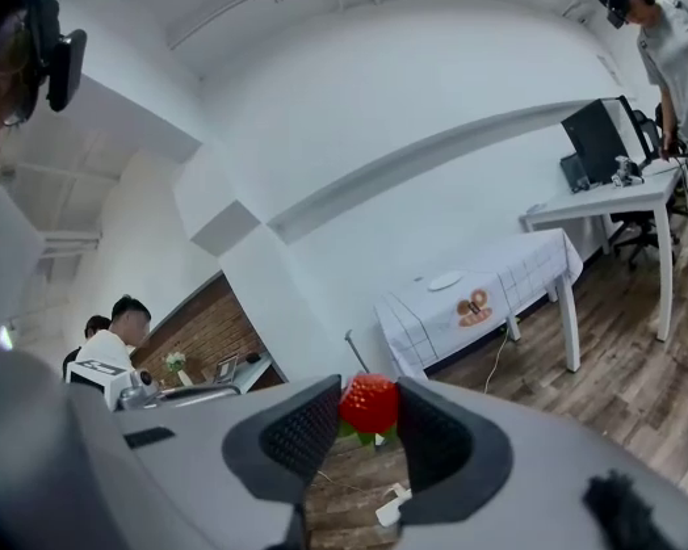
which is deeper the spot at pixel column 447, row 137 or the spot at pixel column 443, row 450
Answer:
The spot at pixel column 447, row 137.
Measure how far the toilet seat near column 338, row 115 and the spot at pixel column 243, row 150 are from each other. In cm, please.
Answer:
I'd need a view that shows the toilet seat, and this one doesn't.
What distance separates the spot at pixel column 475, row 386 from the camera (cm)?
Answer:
~92.3 cm.
